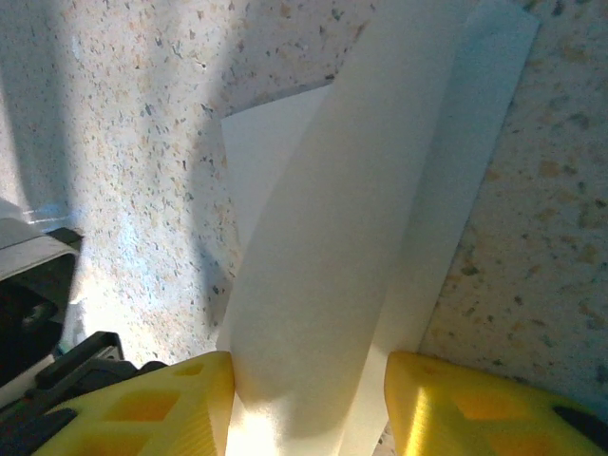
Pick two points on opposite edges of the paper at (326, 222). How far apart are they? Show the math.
True size ≈ 3.3 cm
Edge pixels: (266, 204), (398, 244)
Size in pixels = √((398 − 266)² + (244 − 204)²) = 138 px
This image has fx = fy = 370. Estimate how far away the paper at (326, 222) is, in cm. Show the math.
Distance = focal length × true size / size in pixels = 370 × 3.3 / 138 = 8.8 cm
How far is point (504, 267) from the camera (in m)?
0.068
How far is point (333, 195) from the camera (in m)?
0.080
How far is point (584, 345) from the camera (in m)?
0.062
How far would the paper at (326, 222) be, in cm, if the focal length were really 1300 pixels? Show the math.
Distance = focal length × true size / size in pixels = 1300 × 3.3 / 138 = 31.1 cm
